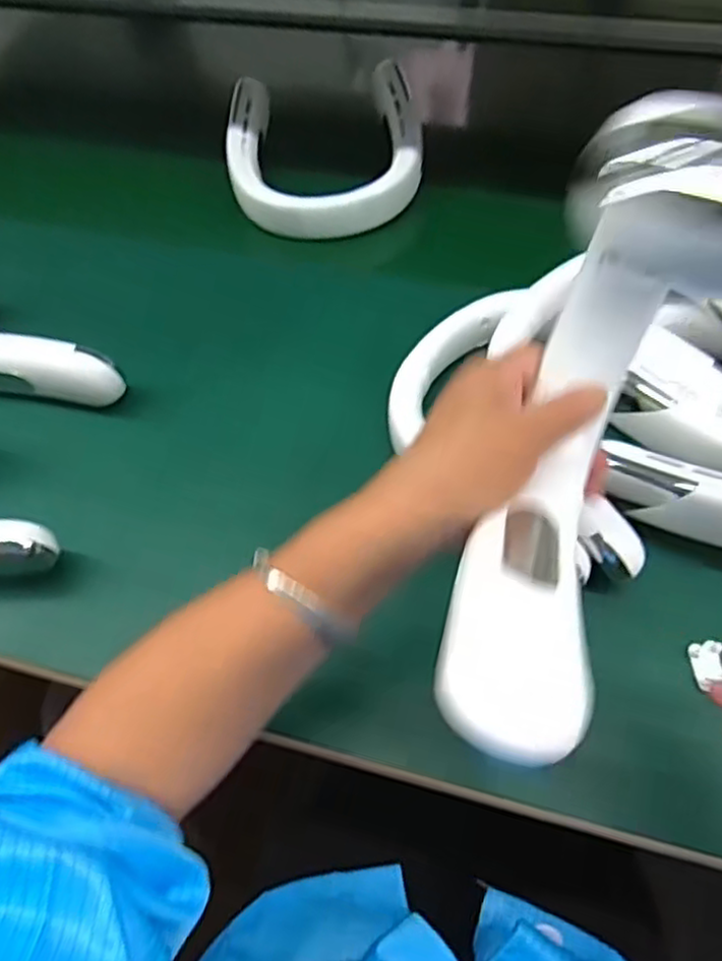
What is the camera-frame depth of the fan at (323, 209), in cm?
69.7
